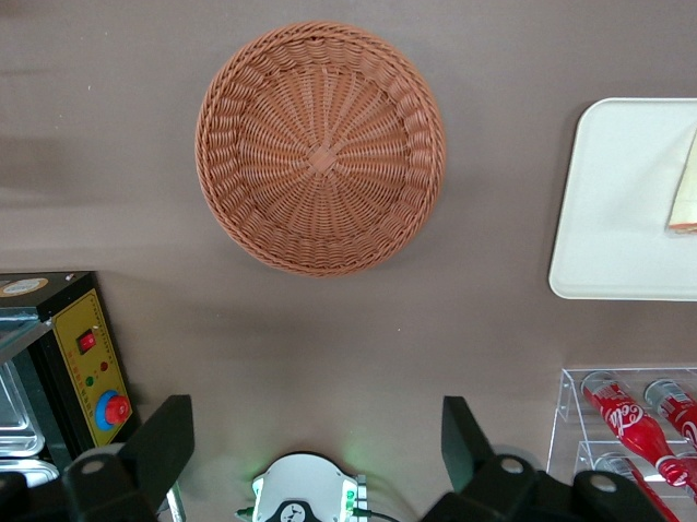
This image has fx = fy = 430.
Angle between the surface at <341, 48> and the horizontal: 61 deg
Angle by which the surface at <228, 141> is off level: 55 deg
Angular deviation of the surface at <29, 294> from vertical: 1 deg
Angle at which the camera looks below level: 69 deg
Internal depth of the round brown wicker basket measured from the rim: 1.7 in
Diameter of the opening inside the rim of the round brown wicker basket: 10.8 in
